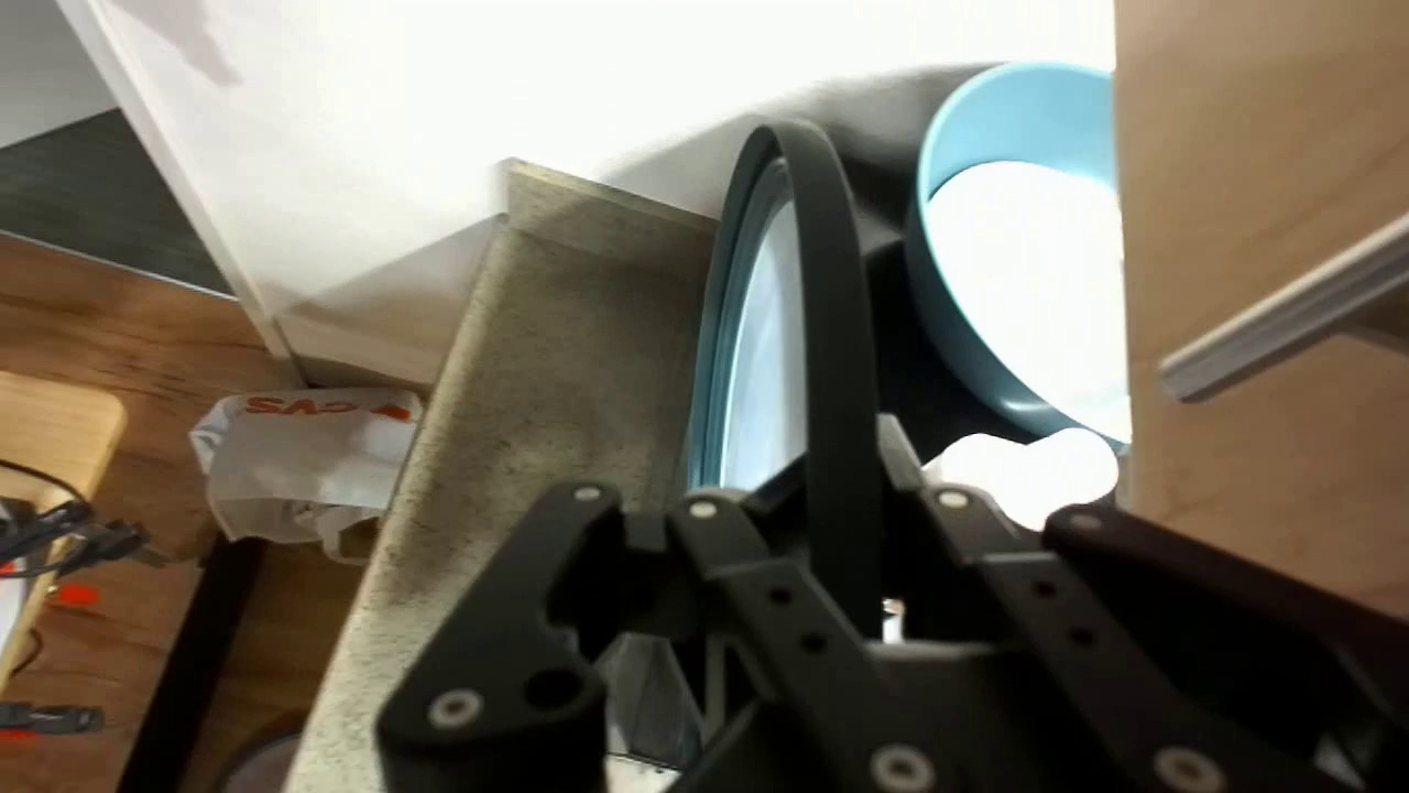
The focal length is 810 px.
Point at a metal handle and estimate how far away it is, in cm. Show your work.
Location: (1313, 310)
Opposite edges: (1280, 290), (1312, 343)
Span in pixels = sqrt((1312 - 1280)^2 + (343 - 290)^2) = 62 px
Real span ≈ 1.1 cm
Depth = focal length * real span / span in pixels = 810 * 1.1 / 62 = 14.4 cm
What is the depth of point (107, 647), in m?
1.382
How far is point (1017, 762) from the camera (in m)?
0.080
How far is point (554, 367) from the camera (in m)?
0.840
